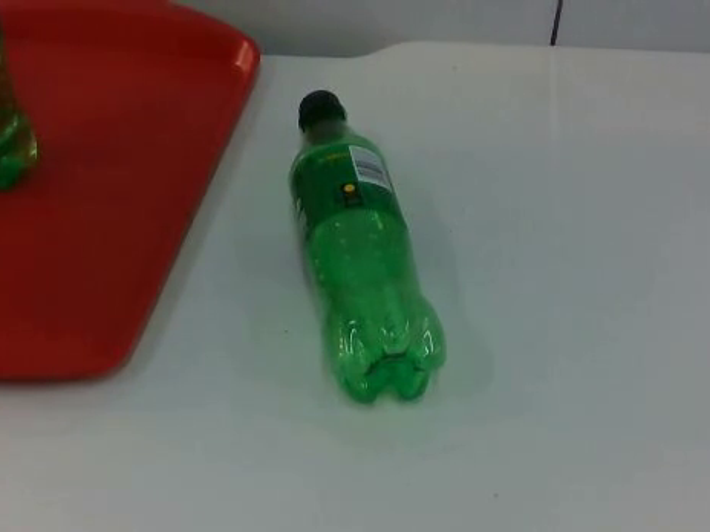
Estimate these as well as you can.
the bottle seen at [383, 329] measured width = 5.7 centimeters
